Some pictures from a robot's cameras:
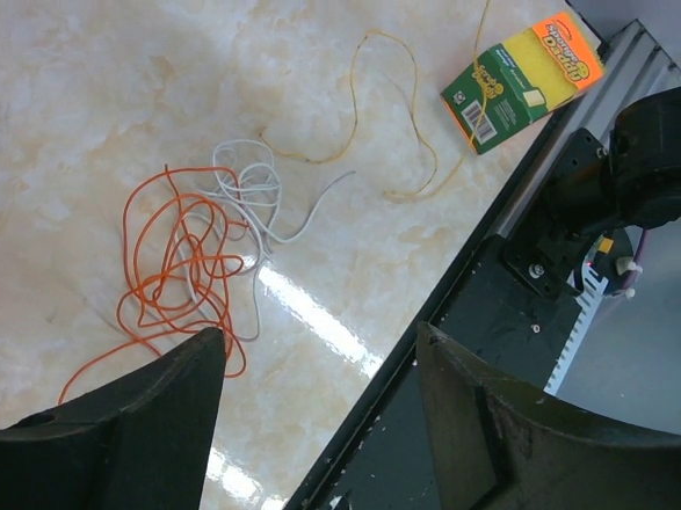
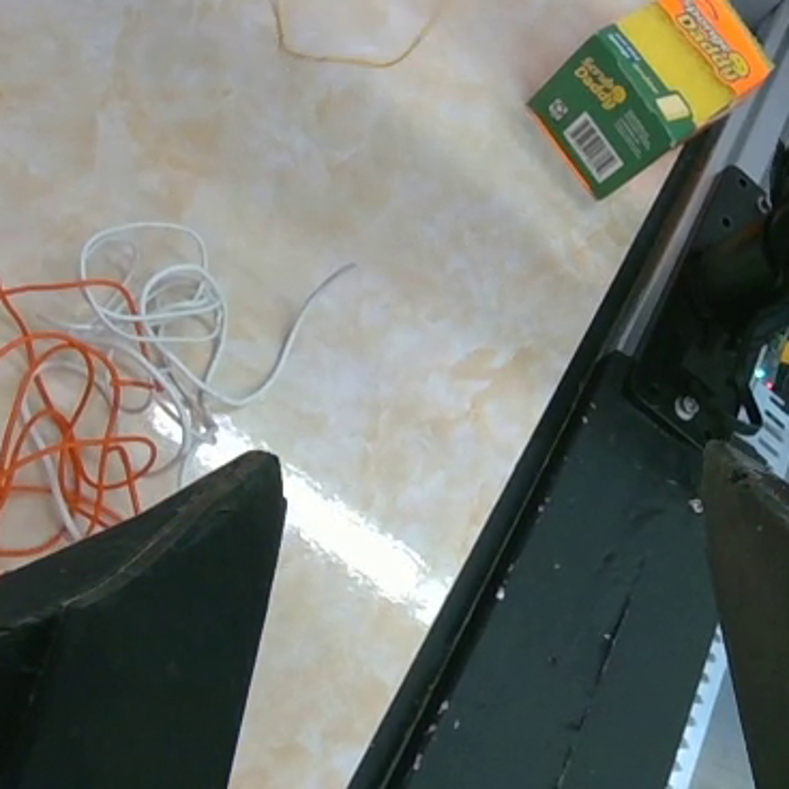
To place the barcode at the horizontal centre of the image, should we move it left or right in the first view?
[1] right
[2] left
2
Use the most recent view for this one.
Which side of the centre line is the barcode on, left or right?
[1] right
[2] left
1
